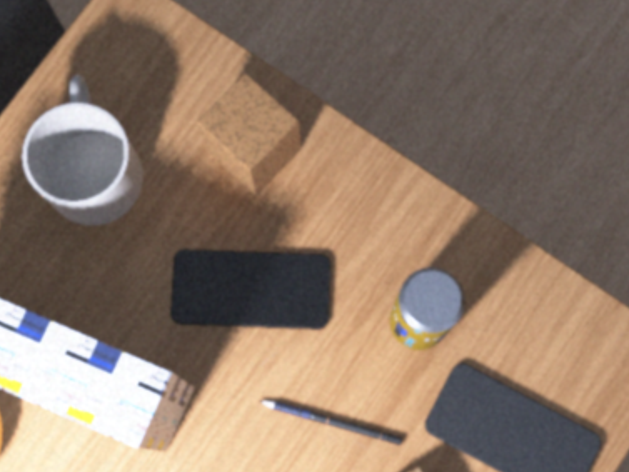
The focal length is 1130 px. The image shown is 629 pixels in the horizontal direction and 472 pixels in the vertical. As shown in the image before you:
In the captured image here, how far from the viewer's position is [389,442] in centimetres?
99.2

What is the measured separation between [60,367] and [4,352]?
1.78 inches

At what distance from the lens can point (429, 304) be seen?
887 mm

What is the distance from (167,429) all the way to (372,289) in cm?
22.4

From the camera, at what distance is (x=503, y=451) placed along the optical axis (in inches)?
38.81

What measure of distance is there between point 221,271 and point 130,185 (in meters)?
0.11

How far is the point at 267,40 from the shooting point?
5.733ft

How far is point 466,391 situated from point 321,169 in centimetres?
24.4

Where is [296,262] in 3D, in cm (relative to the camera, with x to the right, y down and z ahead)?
(-1.7, 2.4, 102.3)

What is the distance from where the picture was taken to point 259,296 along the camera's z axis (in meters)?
1.02

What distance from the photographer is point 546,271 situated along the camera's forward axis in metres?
1.03

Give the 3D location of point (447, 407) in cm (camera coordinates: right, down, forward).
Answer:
(11.9, 15.3, 99.4)

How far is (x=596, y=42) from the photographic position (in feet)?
5.72

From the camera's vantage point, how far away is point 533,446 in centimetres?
98.7
